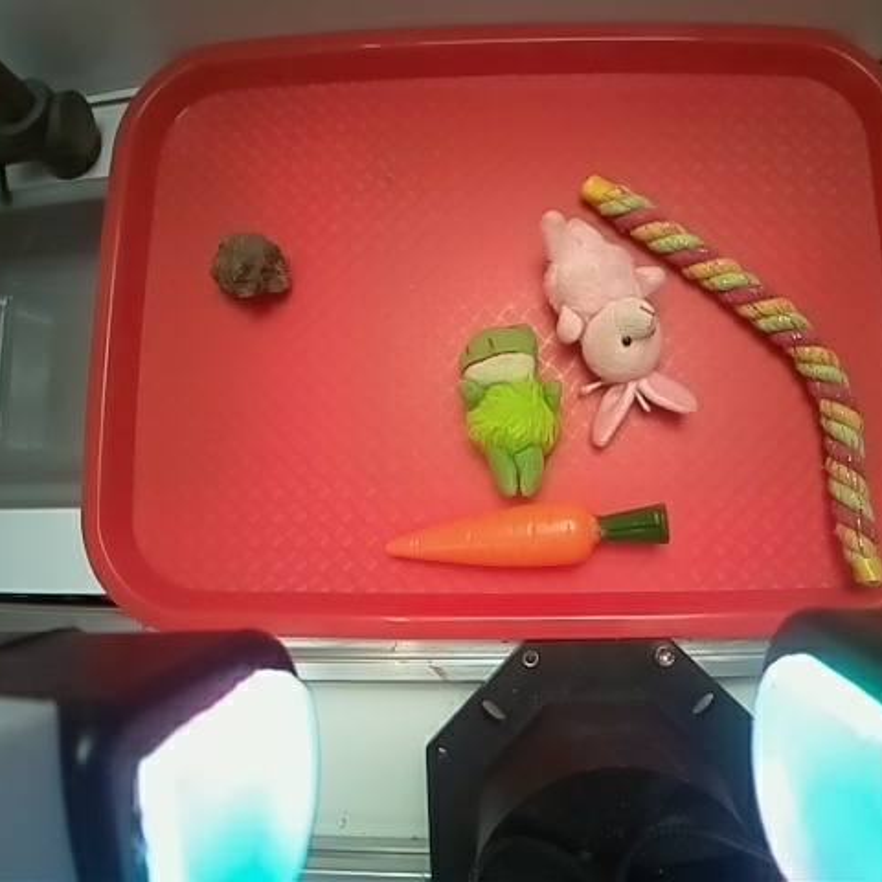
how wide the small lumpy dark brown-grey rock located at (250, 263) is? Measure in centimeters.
3.4 cm
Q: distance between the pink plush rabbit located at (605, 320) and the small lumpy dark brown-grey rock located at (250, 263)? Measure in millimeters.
167 mm
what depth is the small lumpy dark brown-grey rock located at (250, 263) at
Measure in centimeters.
27.9 cm
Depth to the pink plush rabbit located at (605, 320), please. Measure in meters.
0.270 m
